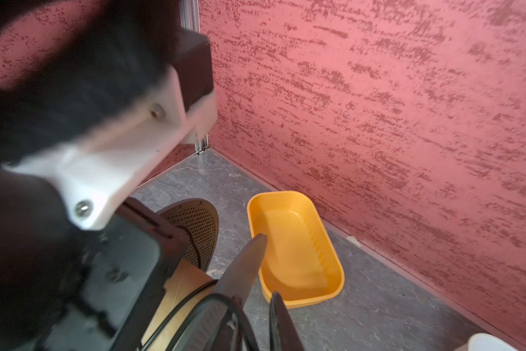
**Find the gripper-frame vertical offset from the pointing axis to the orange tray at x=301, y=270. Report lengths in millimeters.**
down by 282

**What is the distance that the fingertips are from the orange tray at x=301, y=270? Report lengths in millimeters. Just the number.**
413

